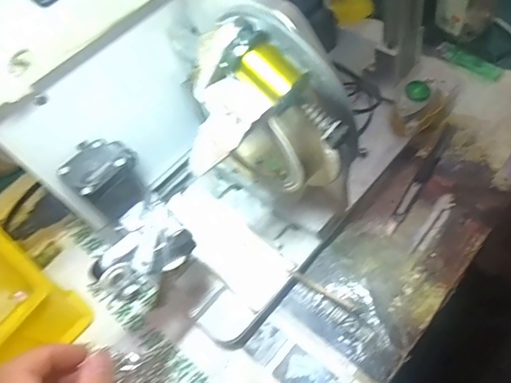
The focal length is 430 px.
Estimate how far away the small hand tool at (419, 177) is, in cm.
41.2
